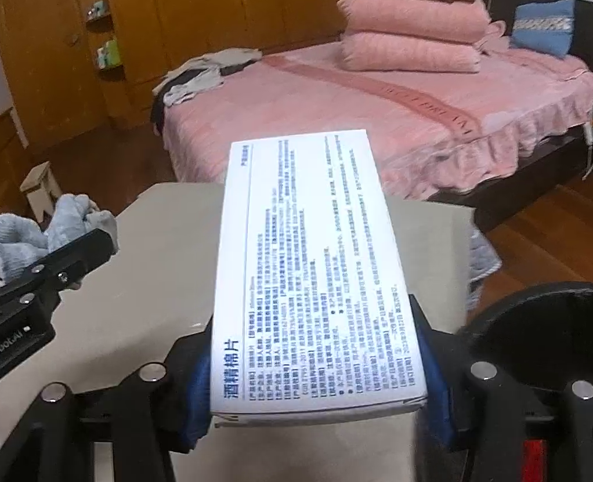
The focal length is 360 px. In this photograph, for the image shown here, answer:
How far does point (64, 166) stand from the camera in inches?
100.05

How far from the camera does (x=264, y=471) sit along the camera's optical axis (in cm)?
24.9

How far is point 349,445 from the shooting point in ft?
0.848

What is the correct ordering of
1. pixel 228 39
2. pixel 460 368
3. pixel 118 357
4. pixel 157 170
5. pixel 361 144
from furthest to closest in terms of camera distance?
pixel 228 39 > pixel 157 170 > pixel 118 357 > pixel 361 144 > pixel 460 368

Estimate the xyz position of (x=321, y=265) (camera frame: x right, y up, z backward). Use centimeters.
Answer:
(0.7, -0.7, -10.2)

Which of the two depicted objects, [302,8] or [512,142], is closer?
[512,142]

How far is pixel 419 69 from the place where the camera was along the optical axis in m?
1.258

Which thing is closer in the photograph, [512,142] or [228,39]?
[512,142]

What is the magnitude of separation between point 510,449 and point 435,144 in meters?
0.903

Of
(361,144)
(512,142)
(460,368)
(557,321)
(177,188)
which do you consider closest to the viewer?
(460,368)

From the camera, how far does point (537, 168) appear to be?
1080 millimetres

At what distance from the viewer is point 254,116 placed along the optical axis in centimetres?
104.8

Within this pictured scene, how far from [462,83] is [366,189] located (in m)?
1.296

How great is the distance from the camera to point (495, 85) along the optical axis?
1.095m

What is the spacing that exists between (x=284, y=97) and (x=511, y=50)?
1.322 m

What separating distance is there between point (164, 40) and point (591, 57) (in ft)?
10.418

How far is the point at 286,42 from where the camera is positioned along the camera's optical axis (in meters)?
3.092

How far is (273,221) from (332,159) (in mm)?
32

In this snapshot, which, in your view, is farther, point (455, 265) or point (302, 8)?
point (302, 8)

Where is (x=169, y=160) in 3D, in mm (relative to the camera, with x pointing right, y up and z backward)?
(-836, 508, -2181)

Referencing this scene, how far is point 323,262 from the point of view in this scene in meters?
0.102

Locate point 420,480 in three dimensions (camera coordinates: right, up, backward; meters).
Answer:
(0.093, -0.190, -0.220)

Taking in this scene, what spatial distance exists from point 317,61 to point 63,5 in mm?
2806
